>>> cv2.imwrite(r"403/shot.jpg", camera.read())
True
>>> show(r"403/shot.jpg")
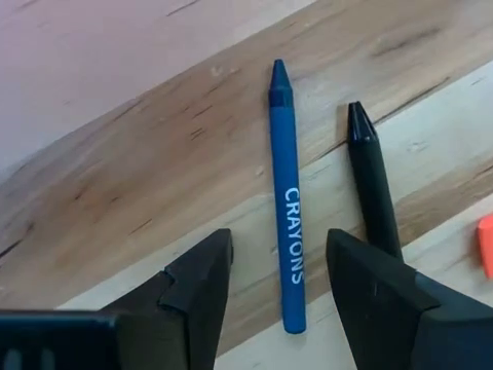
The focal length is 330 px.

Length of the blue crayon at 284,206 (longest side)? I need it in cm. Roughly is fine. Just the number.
9
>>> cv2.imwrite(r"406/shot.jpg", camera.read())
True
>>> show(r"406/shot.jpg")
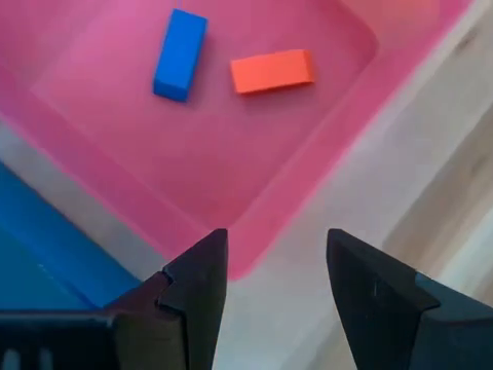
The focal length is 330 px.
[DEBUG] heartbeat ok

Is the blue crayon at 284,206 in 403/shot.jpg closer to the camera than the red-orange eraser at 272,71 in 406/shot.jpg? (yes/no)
yes
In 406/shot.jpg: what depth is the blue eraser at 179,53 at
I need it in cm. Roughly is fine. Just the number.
19
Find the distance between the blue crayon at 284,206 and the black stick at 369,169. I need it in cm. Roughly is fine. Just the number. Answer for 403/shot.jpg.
3
